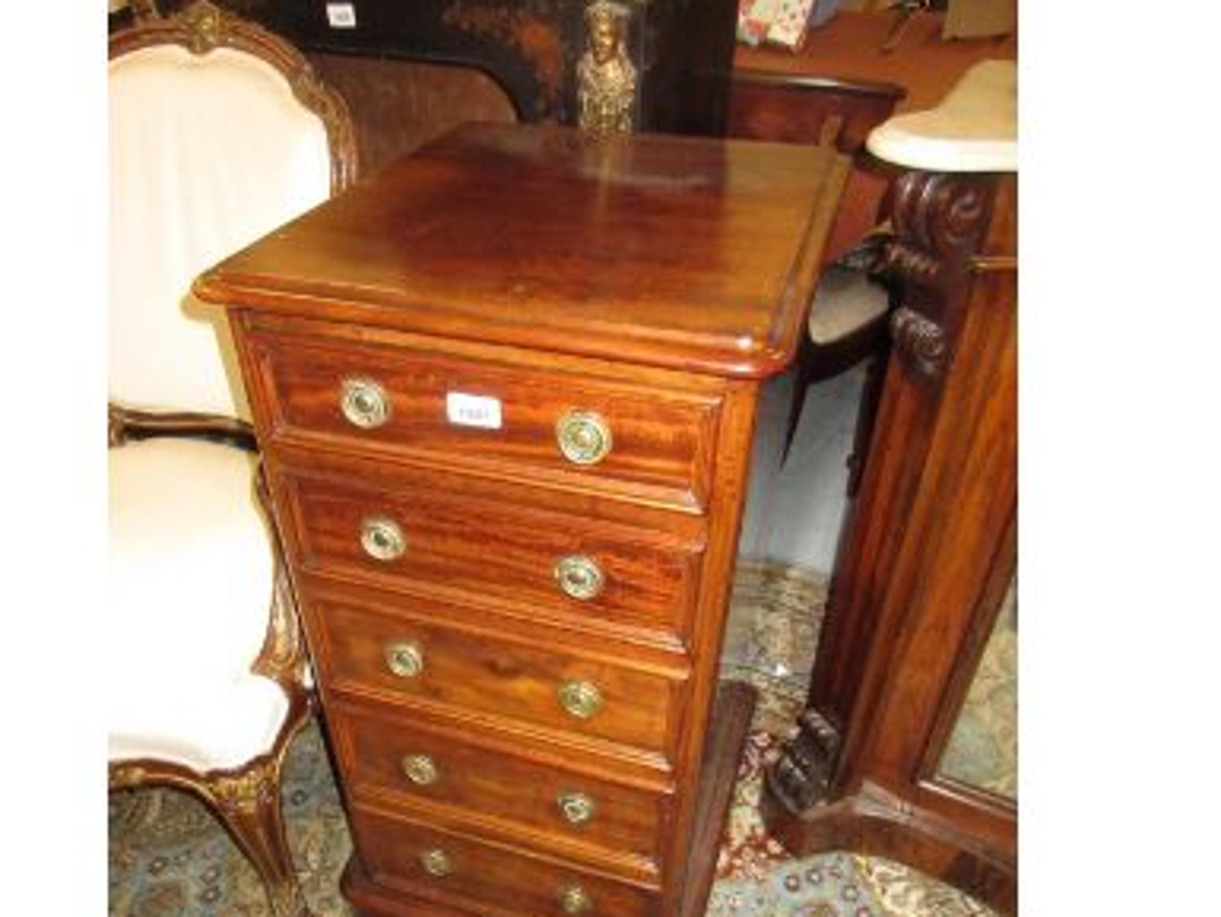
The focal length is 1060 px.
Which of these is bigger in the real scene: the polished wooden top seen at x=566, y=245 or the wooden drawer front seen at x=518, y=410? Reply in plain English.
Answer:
For the polished wooden top seen at x=566, y=245 versus the wooden drawer front seen at x=518, y=410, the larger object is the polished wooden top.
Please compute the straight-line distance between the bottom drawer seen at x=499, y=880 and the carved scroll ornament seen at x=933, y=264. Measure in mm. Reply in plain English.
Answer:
The vector from the bottom drawer seen at x=499, y=880 to the carved scroll ornament seen at x=933, y=264 has a length of 808 mm.
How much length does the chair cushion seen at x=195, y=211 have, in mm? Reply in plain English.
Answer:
Taking its longest dimension, the chair cushion seen at x=195, y=211 measures about 422 mm.
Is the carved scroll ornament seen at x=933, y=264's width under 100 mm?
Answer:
Yes
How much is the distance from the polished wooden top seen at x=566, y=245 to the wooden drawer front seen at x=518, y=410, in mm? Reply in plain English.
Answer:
A straight line from the polished wooden top seen at x=566, y=245 to the wooden drawer front seen at x=518, y=410 would be 150 mm long.
